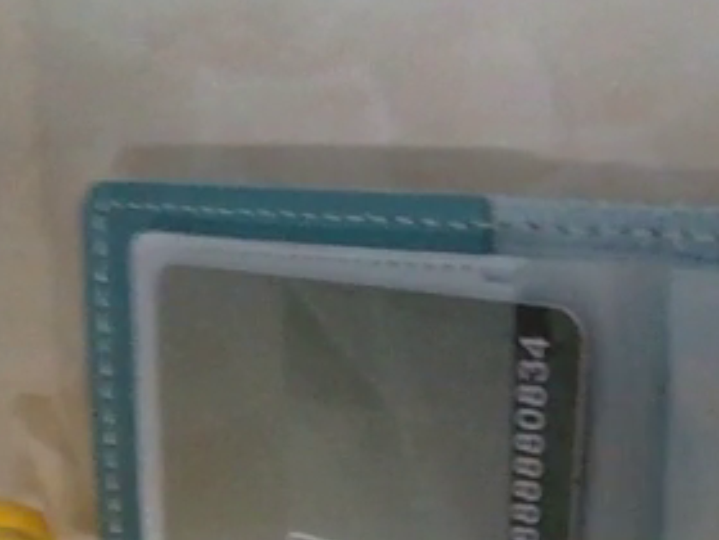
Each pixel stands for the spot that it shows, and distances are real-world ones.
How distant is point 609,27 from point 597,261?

21 mm.

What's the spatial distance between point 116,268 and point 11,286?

29 mm.

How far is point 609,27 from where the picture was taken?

94 mm.

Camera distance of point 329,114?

115 mm.

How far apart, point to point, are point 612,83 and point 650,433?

32 mm.

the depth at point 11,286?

154 mm.

